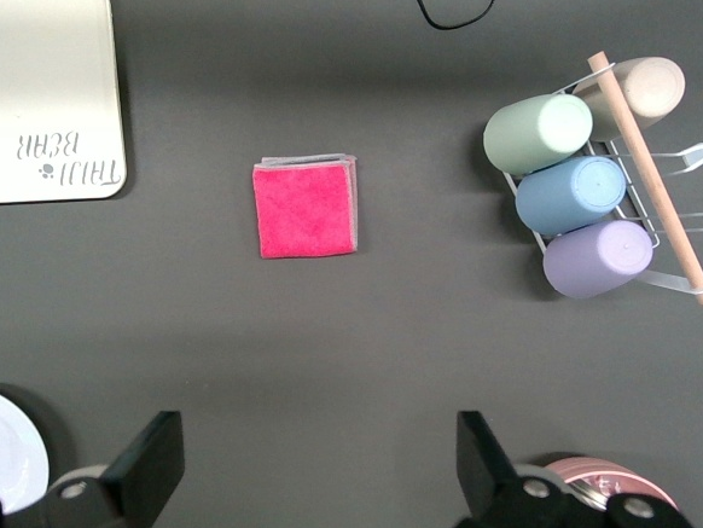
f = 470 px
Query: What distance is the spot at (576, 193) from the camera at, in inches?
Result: 16.9
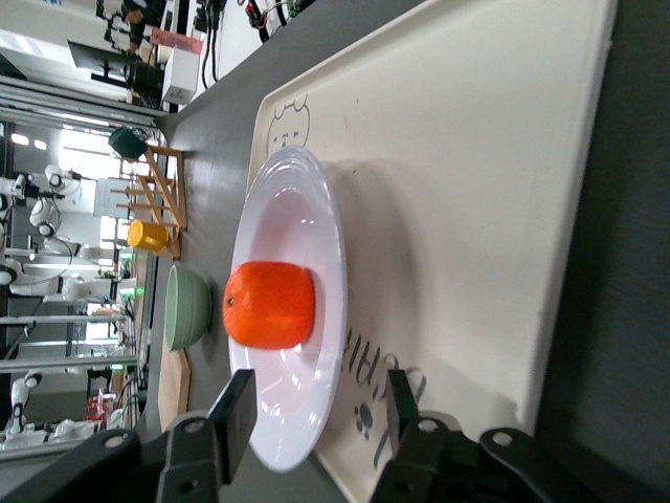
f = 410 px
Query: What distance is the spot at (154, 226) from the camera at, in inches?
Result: 38.7
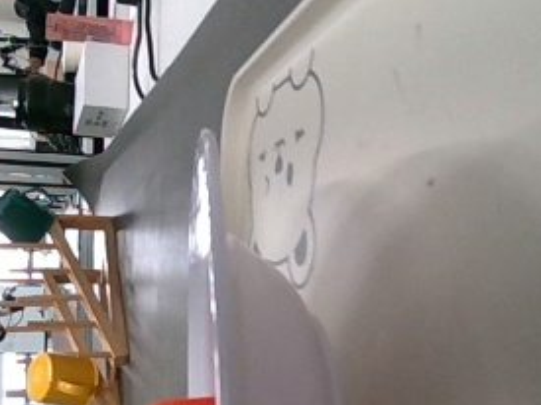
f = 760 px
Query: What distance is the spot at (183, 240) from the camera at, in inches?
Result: 24.0
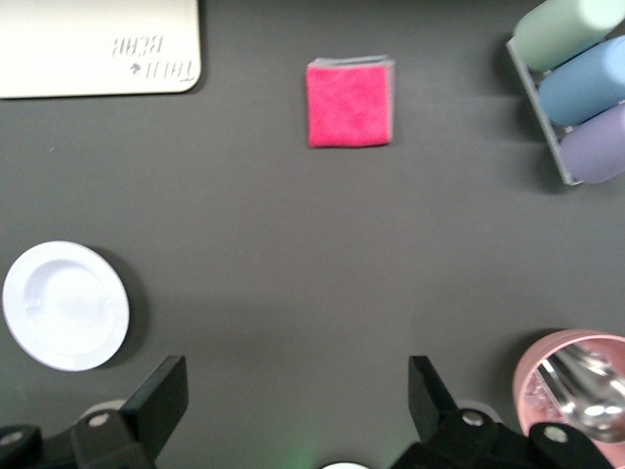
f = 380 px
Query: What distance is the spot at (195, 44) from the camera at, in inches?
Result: 22.2
